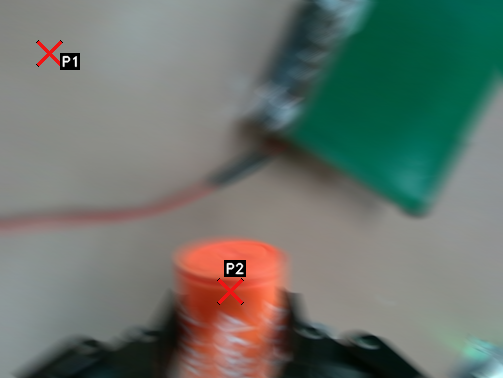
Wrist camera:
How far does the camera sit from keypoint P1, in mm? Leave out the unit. 219
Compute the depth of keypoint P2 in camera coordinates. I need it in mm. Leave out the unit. 113
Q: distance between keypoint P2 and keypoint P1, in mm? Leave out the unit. 223
